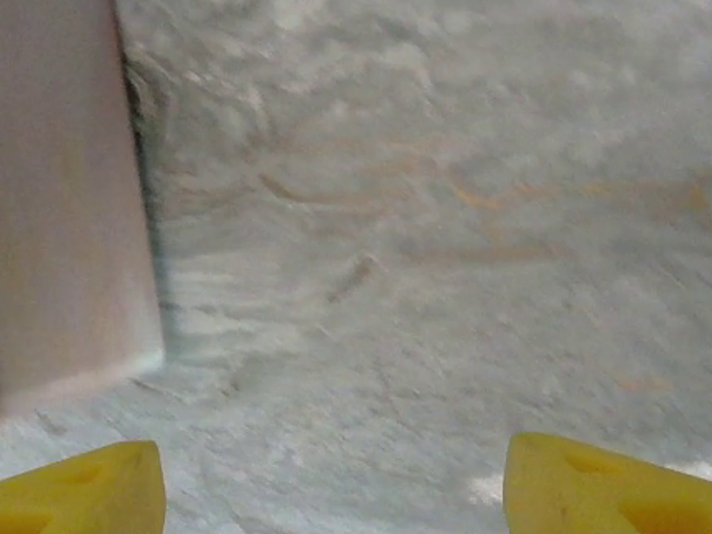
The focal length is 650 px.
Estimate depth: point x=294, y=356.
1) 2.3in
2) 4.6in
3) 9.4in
3
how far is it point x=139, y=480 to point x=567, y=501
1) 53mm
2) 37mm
1
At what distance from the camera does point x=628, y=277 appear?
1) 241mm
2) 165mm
2
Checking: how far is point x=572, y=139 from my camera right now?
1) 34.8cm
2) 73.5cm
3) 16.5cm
3
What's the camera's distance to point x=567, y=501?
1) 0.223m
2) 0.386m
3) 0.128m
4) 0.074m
4
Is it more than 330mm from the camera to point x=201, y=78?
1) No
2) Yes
1
